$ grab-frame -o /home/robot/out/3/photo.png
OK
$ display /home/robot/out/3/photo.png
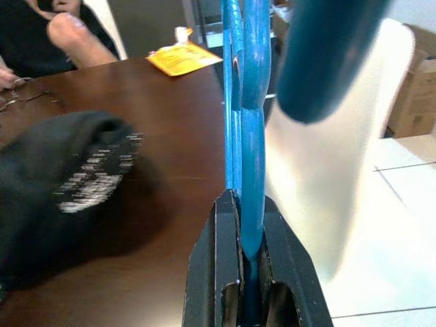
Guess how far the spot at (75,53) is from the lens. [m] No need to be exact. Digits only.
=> 0.71
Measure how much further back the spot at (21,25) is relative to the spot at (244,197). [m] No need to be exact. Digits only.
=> 0.83
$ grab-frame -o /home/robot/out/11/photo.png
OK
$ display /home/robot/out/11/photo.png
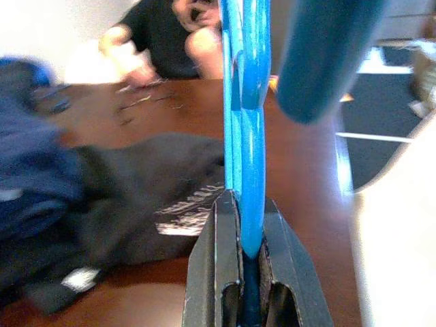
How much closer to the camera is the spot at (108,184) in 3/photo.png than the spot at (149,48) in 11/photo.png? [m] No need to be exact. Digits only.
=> 0.82
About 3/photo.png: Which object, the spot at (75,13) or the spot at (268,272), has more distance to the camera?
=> spot at (75,13)
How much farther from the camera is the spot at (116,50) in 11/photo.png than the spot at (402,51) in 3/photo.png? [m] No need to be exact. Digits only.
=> 0.46
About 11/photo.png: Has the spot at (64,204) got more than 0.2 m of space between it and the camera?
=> Yep
